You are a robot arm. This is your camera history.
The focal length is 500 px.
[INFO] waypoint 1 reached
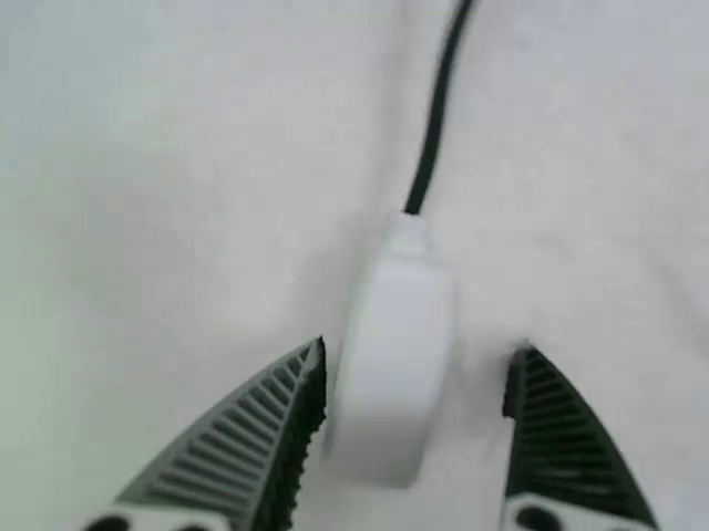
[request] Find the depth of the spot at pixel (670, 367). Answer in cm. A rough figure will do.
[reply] 11 cm, roughly.
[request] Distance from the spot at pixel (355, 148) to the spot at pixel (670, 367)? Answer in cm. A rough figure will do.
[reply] I'd say 9 cm.
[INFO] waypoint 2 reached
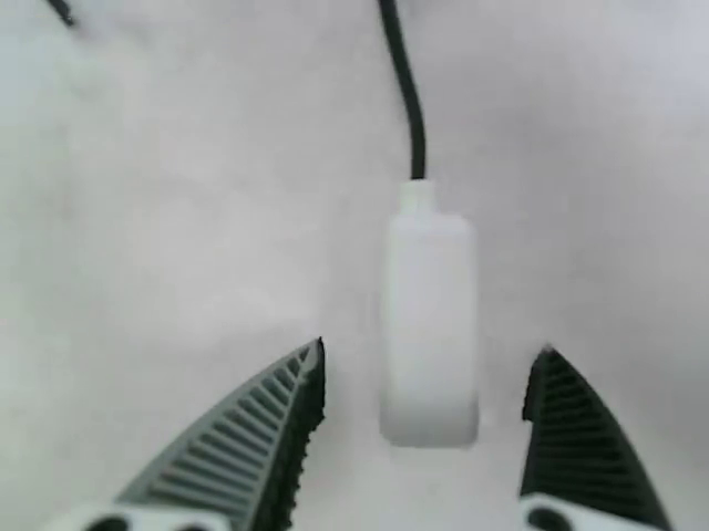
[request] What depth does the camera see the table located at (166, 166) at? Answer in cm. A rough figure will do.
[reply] I'd estimate 12 cm.
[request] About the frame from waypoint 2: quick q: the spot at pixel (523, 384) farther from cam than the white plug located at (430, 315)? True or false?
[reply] True.
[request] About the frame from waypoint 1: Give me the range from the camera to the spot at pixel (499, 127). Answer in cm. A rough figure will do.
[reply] The spot at pixel (499, 127) sits about 11 cm away.
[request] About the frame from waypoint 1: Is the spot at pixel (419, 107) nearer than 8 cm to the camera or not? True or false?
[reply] False.
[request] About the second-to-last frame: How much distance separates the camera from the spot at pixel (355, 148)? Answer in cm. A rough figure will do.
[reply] Close to 11 cm.
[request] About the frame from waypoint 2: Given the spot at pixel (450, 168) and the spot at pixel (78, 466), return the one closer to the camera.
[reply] The spot at pixel (450, 168) is closer to the camera.
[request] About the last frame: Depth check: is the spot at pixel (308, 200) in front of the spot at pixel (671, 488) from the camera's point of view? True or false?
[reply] True.
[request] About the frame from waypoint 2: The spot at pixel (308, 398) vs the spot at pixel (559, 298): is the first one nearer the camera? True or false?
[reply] True.
